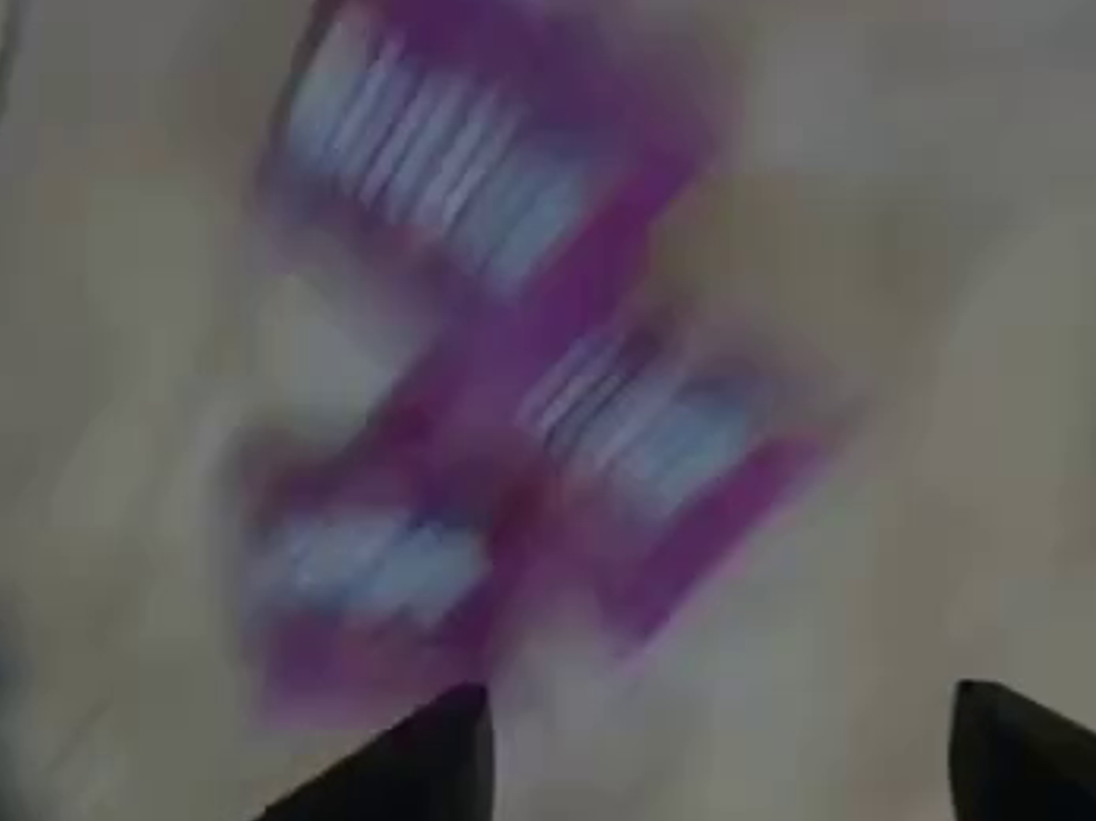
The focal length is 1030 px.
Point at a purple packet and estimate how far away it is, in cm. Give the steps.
Position in the image: (484, 149)
Edges: (309, 30), (639, 253)
Size in the image = sqrt((639 - 309)**2 + (253 - 30)**2) = 398 px
Physical size ~ 7.9 cm
Distance = focal length * physical size / size in the image = 1030 * 7.9 / 398 = 20.4 cm
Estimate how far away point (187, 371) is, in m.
0.24
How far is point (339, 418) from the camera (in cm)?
23.8
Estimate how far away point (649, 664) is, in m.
0.26
